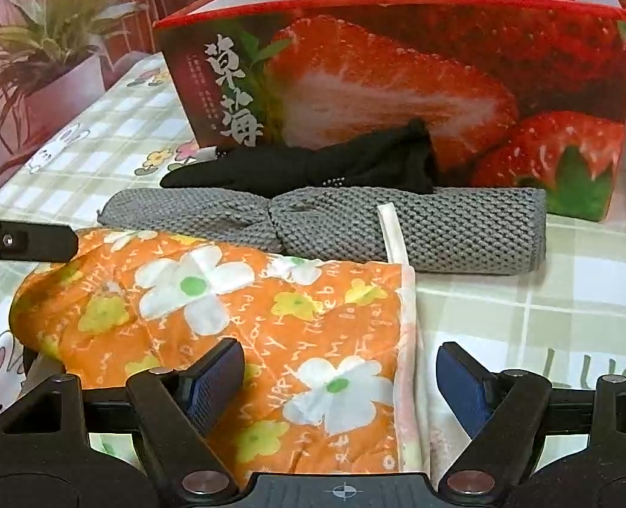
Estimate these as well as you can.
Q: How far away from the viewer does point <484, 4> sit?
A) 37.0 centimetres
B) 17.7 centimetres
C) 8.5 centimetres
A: B) 17.7 centimetres
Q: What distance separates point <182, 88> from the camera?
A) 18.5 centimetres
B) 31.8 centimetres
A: B) 31.8 centimetres
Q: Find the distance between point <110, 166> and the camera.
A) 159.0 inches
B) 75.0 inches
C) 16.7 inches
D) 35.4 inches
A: C) 16.7 inches
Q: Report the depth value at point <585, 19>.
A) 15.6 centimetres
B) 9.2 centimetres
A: A) 15.6 centimetres
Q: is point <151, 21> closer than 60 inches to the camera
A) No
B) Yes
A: B) Yes
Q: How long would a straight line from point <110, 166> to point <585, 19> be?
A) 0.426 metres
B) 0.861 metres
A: A) 0.426 metres
